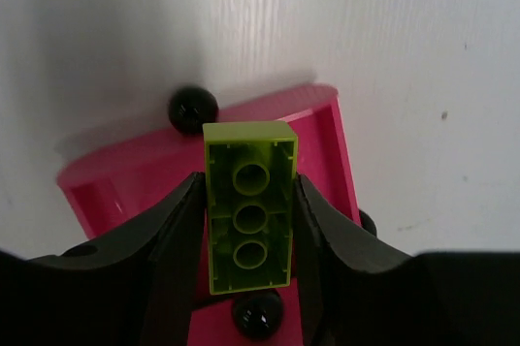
[request] Would the round black knob at (193, 108) need a longer hook than the square lime-green brick at (249, 154) to pull it in to the camera?
[reply] Yes
[request] Would the square lime-green brick at (249, 154) need a longer hook than the round black knob at (193, 108) to pull it in to the camera?
[reply] No
